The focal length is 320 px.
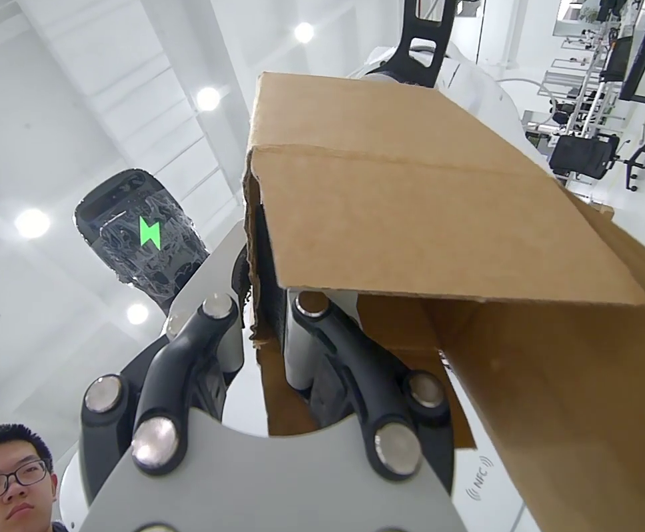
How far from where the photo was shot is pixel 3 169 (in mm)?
2123

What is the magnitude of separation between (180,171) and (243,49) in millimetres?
1656

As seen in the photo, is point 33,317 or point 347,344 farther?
point 33,317

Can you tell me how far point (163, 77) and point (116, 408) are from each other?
3.645 meters

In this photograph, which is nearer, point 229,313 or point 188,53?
point 229,313

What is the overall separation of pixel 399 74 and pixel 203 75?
383.8 centimetres

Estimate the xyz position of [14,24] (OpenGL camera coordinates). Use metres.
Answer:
(-2.329, 1.812, -1.852)

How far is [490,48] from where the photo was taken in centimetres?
522.9

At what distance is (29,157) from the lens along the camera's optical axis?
2228 millimetres

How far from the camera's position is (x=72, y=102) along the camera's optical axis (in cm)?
231.1

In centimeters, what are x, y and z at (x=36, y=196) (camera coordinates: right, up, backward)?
(-241.7, 56.3, -234.8)

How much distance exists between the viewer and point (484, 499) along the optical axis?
30.6 cm

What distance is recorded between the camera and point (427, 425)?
0.224 feet

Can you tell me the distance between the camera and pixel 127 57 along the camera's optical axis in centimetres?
248.5

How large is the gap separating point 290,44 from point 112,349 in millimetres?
4244

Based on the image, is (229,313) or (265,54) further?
(265,54)

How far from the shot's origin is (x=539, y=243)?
7.8cm

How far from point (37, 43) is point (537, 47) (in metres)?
6.430

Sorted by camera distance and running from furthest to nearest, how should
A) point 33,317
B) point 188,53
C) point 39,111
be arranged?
point 188,53 > point 33,317 > point 39,111

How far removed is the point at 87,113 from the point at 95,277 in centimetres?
154.1

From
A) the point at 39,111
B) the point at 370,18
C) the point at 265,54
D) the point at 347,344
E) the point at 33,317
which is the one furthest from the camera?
the point at 370,18

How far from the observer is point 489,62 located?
5.399 m

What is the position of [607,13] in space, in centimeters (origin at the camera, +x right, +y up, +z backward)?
(355.7, 307.5, -361.8)
